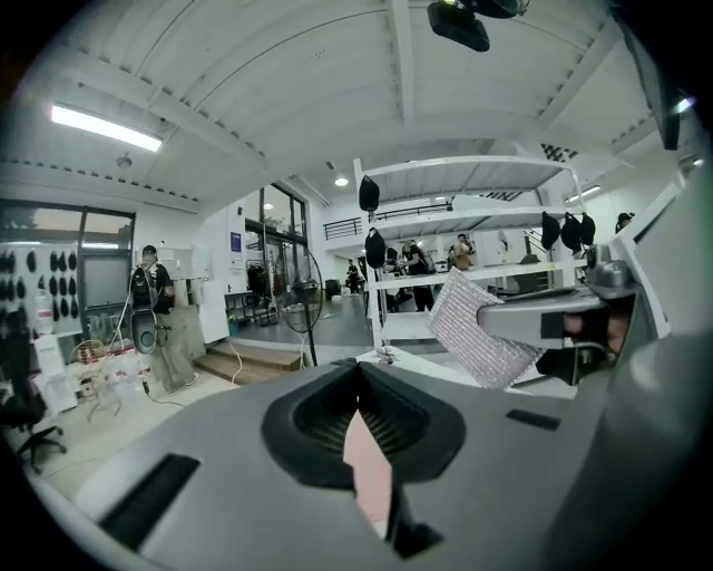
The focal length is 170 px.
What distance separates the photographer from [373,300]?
1150mm

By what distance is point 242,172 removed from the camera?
6.630 feet

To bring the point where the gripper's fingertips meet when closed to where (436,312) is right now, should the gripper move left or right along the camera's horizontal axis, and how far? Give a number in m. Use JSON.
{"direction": "right", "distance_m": 0.085}

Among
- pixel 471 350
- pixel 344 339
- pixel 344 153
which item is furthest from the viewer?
pixel 344 339

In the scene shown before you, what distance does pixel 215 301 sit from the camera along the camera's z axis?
237.0 cm

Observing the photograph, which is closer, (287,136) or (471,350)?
(471,350)

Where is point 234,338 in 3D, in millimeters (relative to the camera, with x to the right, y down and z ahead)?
(-2073, 972, 2430)

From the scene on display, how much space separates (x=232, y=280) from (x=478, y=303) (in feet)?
13.583

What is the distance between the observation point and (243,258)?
11.744ft

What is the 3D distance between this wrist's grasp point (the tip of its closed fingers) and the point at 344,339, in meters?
2.244

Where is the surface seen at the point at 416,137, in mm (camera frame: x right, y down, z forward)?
(695, -1664, 1526)

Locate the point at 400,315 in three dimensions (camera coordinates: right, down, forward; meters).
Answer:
(0.433, 0.323, 1.581)

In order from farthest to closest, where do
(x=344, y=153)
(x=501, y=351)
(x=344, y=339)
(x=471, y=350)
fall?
(x=344, y=339) → (x=344, y=153) → (x=471, y=350) → (x=501, y=351)

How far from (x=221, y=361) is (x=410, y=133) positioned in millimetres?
3837

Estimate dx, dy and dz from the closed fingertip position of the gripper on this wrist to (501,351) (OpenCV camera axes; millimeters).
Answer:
(125, 11, 8)

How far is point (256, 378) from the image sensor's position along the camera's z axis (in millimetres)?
1553

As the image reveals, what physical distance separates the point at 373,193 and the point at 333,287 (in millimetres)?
5689

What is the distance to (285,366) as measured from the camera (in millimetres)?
1694

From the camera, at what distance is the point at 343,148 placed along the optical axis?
173.7 cm

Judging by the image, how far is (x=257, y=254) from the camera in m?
4.169

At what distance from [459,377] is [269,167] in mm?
2910

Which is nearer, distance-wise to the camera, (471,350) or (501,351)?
(501,351)

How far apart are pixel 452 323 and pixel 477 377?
2.46 inches

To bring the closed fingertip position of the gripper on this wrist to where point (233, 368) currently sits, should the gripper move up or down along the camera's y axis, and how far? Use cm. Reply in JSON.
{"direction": "down", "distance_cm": 105.4}

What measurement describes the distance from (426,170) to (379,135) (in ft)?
3.337

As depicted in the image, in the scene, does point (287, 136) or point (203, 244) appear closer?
point (287, 136)

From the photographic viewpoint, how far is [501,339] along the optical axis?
118 mm
